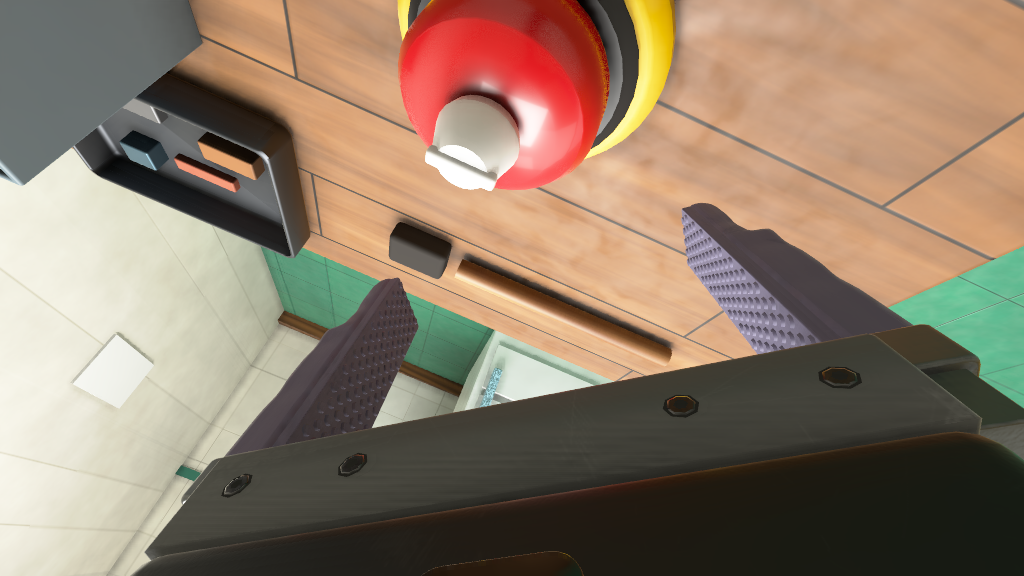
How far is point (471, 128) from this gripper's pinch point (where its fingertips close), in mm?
65

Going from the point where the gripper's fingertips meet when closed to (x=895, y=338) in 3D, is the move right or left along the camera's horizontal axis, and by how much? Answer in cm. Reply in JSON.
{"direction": "right", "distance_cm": 5.3}

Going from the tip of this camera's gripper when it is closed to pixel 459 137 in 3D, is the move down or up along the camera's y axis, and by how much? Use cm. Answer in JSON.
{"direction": "up", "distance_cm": 5.5}

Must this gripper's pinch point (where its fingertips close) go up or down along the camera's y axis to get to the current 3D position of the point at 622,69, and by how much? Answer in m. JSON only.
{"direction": "up", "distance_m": 0.096}

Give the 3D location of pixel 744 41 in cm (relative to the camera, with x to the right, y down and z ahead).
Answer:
(11.0, -11.7, 22.3)

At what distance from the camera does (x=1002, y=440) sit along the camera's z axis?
2.50 inches

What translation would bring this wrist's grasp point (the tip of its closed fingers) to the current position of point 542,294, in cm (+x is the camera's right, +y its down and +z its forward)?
(1.8, 1.3, 26.1)

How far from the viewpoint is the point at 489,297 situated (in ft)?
1.622

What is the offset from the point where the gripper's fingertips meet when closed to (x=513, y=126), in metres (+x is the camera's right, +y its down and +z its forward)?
(-0.011, -0.063, 0.016)

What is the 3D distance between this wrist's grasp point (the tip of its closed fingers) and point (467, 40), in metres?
0.097

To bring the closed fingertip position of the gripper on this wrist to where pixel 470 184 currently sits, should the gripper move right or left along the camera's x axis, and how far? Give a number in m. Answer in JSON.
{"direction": "left", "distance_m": 0.030}

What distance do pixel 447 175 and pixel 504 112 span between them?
36 millimetres

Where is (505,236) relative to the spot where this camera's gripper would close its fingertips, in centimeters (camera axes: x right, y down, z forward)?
(-1.7, -3.8, 21.6)

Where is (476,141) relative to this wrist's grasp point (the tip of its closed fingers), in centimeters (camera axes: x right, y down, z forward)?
(-2.6, -5.3, 0.6)

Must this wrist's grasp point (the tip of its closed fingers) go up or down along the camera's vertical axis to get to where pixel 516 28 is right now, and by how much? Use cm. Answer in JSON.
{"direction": "up", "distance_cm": 9.4}

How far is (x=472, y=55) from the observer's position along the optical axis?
188 millimetres

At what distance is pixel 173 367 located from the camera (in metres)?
2.177

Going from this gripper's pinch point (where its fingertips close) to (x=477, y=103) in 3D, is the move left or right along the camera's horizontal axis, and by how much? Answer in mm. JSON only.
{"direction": "left", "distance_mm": 26}

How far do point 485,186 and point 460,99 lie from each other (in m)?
0.037

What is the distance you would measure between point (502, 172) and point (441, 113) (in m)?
0.036
